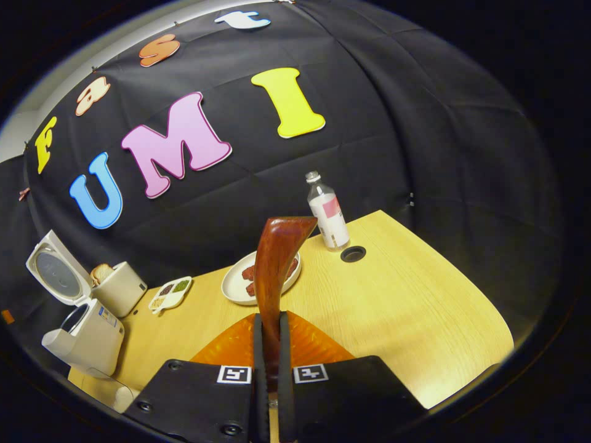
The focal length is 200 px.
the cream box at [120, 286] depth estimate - 45.0 cm
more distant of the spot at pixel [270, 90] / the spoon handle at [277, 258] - the spot at pixel [270, 90]
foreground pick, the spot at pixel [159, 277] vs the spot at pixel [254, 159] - the spot at pixel [254, 159]
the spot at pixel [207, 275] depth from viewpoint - 53.9 cm
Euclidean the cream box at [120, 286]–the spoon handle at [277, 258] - 73.0 cm
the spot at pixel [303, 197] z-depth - 64.4 cm
